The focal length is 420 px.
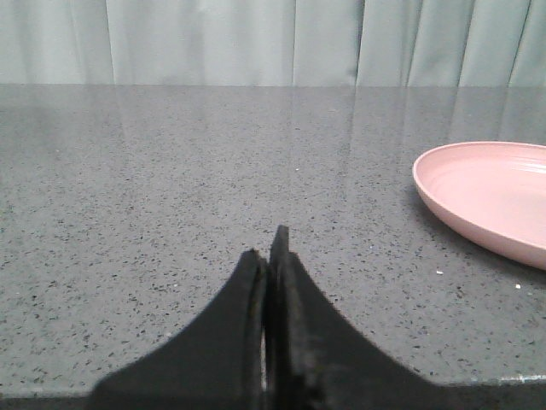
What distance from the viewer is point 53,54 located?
725 millimetres

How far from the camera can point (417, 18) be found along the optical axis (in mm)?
725

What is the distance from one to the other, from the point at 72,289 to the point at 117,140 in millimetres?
266

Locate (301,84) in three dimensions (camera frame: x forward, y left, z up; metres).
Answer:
(0.764, -0.051, 0.184)

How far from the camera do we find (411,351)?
0.201m

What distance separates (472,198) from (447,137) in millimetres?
174

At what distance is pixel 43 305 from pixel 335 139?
1.136 ft

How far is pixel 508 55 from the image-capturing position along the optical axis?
76.0 cm

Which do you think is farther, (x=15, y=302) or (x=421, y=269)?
(x=421, y=269)

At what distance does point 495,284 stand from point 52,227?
0.964 ft

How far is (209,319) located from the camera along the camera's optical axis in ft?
0.250

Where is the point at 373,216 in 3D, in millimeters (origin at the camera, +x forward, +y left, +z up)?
(321, -76, -23)

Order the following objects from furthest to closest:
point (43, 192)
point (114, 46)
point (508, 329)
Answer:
point (114, 46), point (43, 192), point (508, 329)

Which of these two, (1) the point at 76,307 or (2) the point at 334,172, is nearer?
(1) the point at 76,307

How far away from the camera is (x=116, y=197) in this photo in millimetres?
346

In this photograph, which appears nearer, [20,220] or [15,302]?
[15,302]

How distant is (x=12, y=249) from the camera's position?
0.275 m

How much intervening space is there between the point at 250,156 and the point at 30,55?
52.5 centimetres

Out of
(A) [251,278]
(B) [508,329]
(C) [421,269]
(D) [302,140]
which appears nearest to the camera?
(A) [251,278]

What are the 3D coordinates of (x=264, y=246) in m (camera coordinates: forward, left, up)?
(0.281, 0.006, -0.041)

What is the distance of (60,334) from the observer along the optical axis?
0.685 feet

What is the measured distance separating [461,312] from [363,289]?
0.052 metres

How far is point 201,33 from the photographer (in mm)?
721
